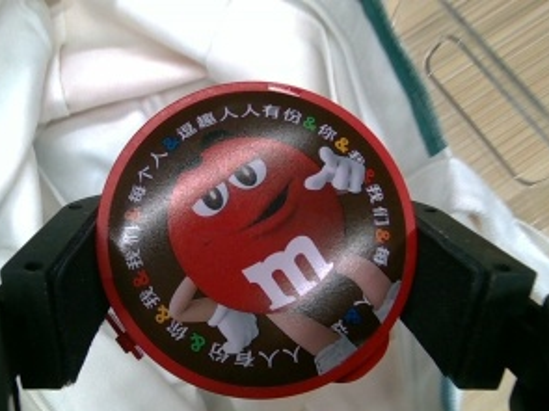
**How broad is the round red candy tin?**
Maybe 64mm.

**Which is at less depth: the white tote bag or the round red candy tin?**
Looks like the round red candy tin.

